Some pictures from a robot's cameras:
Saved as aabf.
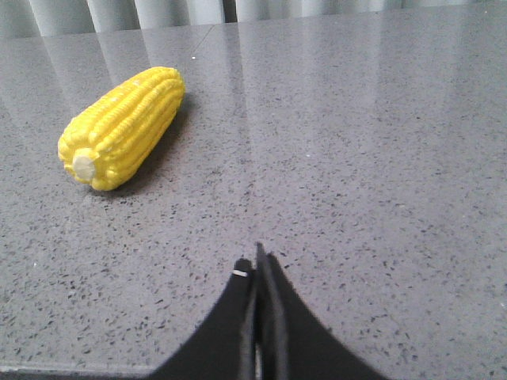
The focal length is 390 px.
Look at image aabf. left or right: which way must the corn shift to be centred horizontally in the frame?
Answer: right
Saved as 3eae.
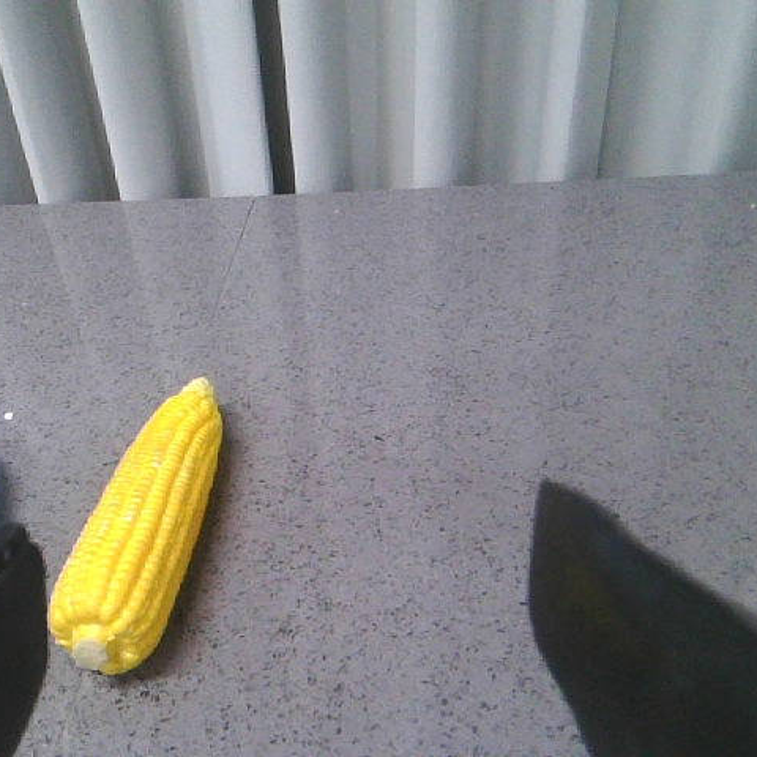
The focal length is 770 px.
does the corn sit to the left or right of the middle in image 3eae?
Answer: left
